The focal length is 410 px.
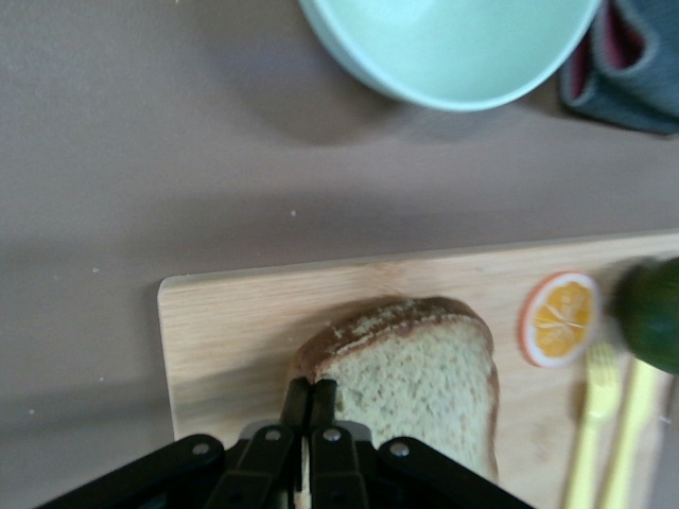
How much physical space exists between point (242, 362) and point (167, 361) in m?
0.031

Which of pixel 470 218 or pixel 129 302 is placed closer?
pixel 129 302

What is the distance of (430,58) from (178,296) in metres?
0.143

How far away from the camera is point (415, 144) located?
7.85 inches

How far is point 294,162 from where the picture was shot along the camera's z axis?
182 millimetres

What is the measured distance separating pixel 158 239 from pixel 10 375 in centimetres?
7.9

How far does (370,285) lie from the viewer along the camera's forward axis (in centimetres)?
19.3

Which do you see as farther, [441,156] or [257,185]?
[441,156]

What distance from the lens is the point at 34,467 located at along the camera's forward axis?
173 mm

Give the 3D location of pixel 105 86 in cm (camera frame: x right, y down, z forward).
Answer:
(-8.9, -6.4, 15.2)

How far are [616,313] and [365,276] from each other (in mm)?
171

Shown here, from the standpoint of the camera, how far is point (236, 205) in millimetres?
177

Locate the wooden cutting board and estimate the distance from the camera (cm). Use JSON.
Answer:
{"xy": [256, 318], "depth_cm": 17.9}

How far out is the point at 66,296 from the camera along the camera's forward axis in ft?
0.534

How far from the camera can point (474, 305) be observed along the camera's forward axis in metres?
0.216

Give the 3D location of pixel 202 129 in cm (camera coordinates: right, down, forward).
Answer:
(-5.7, -5.1, 16.6)

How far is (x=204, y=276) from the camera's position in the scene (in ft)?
0.576
